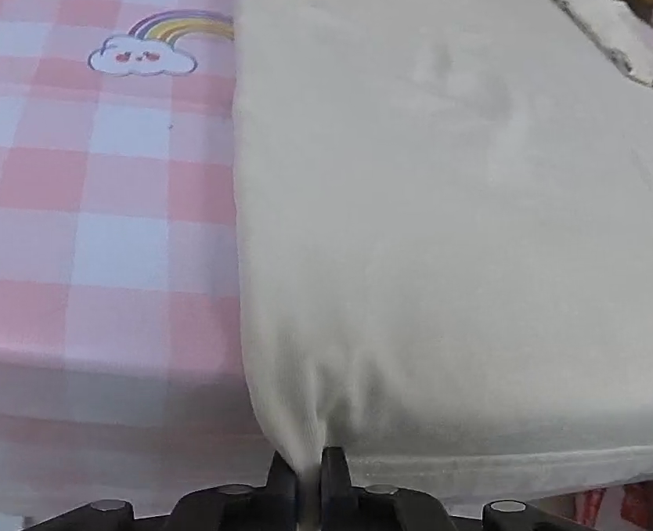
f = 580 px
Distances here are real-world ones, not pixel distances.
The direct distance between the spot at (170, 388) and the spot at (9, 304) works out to 47 millimetres.
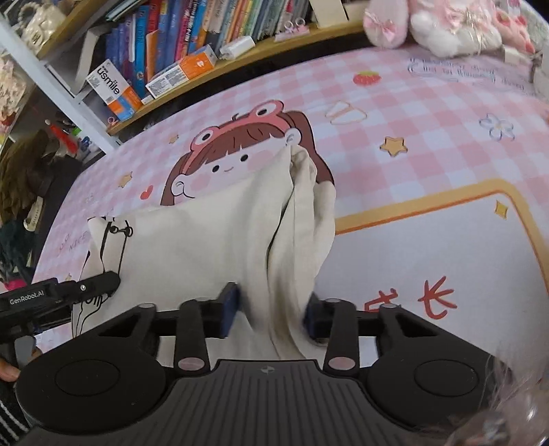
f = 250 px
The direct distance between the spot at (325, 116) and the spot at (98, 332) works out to 275 millimetres.
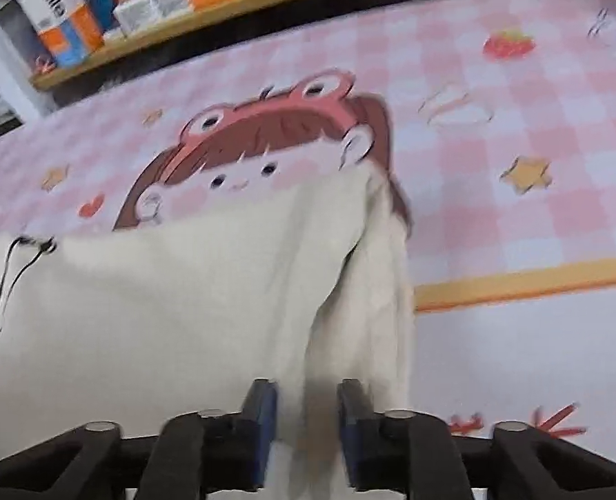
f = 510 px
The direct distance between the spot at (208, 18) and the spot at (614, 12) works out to 381 millimetres.
